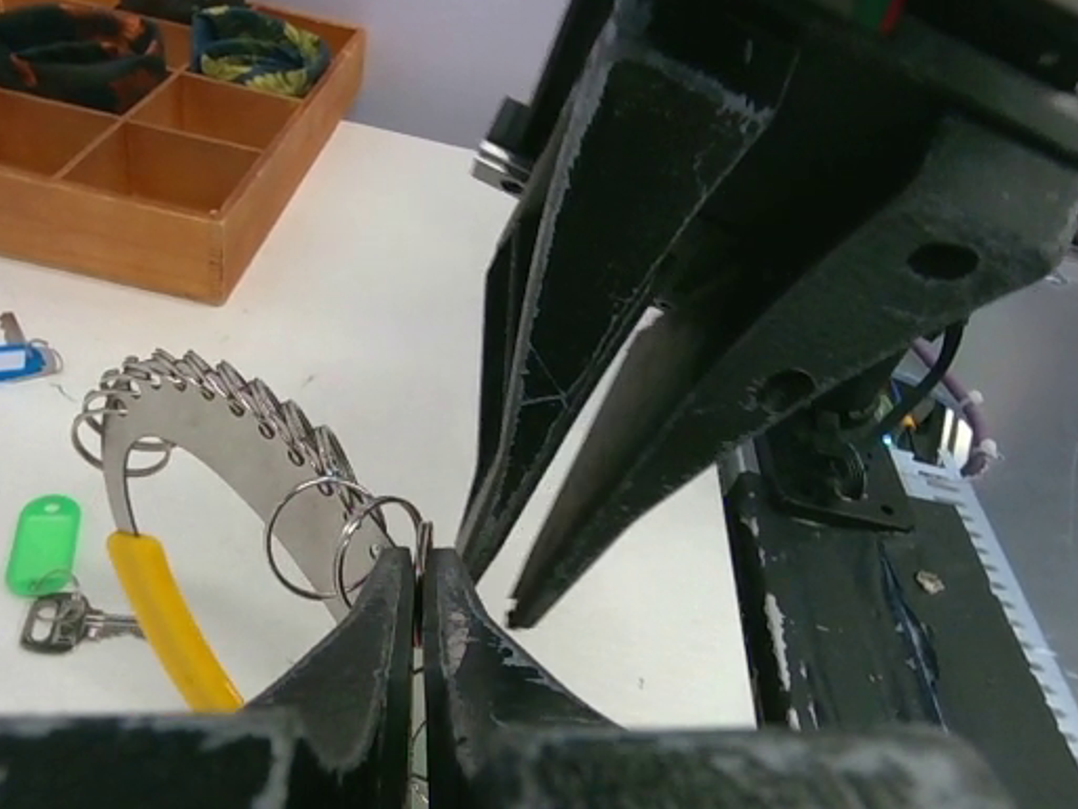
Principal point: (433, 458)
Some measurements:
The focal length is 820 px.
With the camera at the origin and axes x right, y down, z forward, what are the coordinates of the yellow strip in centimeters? (-6.6, 4.3, 20.6)
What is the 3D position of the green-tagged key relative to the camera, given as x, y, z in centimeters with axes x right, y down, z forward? (-14.5, 2.4, 30.9)
